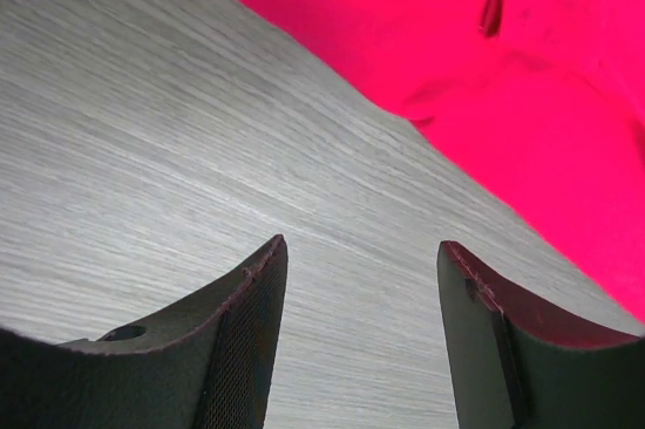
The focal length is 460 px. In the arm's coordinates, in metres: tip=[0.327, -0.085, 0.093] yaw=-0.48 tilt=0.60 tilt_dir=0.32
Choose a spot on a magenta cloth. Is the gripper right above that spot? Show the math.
Magenta cloth: at (598, 114)
Where the gripper would land: (293, 164)
Gap right in the picture: about 0.191 m
Gap up in the picture: about 0.002 m
Picture right, in the arm's axes = (cos(yaw), sin(yaw)) = (cos(-0.48), sin(-0.48)) = (0.887, -0.462)
Picture up, in the arm's axes = (-sin(yaw), cos(yaw)) = (0.462, 0.887)
Move = gap right * picture right + gap up * picture up = 0.191 * (0.887, -0.462) + 0.002 * (0.462, 0.887) = (0.170, -0.086) m
Goal = tip + move = (0.327, -0.085) + (0.170, -0.086) = (0.497, -0.171) m
Distance to move = sqrt(0.170^2 + (-0.086)^2) = 0.191 m
Lined up (within 0.02 m)? 0.191 >= 0.02, so no
